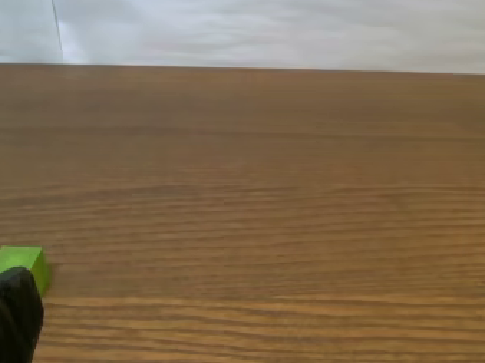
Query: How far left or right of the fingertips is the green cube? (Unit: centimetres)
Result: 16.6 centimeters left
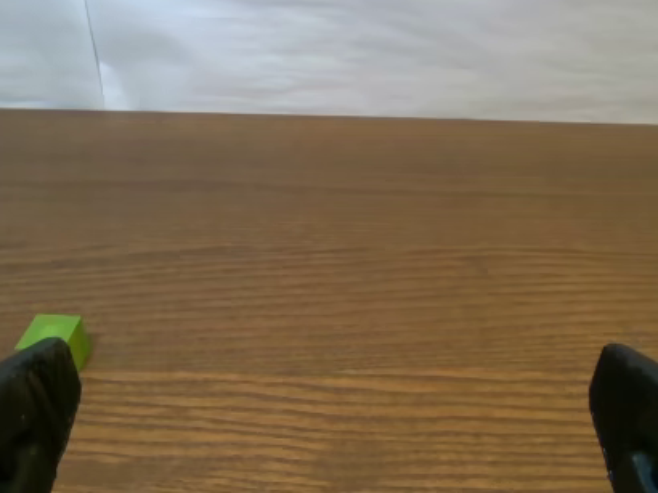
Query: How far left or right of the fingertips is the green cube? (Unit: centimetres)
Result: 16.7 centimeters left
